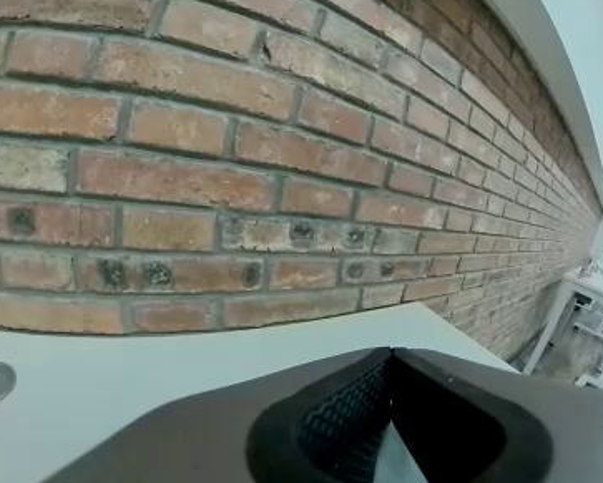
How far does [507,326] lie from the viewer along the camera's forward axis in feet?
3.136

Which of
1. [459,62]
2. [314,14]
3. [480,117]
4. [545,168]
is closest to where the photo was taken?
[314,14]

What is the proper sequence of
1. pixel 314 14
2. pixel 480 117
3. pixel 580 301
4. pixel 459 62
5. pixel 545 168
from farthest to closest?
pixel 580 301, pixel 545 168, pixel 480 117, pixel 459 62, pixel 314 14

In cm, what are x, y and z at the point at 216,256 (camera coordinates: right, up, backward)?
(-10.9, -1.9, -33.8)

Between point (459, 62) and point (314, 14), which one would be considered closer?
point (314, 14)

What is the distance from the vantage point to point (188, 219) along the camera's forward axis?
12.20 inches

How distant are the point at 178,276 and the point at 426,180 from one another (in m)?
0.427

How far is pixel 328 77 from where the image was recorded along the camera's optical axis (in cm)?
30.1

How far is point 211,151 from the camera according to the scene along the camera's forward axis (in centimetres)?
29.3

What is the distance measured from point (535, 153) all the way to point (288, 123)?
82.0cm

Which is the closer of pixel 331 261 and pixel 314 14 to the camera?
pixel 314 14

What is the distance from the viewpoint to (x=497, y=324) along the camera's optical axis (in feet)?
2.828

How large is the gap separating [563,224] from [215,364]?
1711mm

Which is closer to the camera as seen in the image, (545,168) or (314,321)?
(314,321)

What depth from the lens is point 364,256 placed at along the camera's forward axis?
1.403 ft

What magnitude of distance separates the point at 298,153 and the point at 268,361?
28.1 centimetres

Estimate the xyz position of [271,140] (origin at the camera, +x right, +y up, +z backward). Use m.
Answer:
(-0.041, 0.124, -0.310)

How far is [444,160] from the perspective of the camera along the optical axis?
421mm

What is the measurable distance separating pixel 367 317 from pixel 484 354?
235 millimetres

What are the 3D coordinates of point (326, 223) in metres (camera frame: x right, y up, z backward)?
(0.036, 0.027, -0.378)

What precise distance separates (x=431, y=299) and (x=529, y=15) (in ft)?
2.242

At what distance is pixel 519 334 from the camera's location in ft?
3.770

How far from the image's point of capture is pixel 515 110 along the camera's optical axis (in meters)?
0.454
